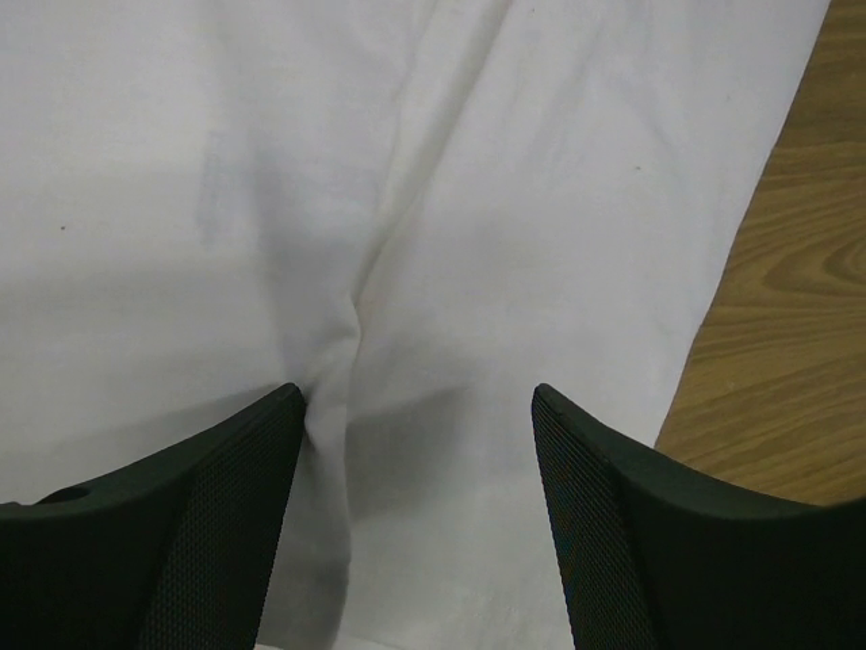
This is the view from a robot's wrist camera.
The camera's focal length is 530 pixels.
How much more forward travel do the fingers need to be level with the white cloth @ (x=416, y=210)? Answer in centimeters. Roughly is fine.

5 centimeters or so.

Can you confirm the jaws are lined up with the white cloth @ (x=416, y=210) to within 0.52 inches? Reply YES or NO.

NO

